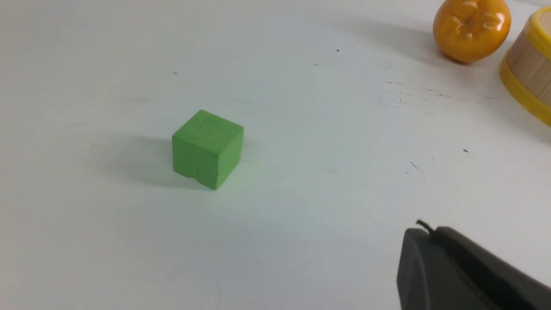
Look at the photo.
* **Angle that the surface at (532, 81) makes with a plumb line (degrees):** 0
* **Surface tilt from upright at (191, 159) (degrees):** 2
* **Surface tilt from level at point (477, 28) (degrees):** 72
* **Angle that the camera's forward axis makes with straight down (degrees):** 47
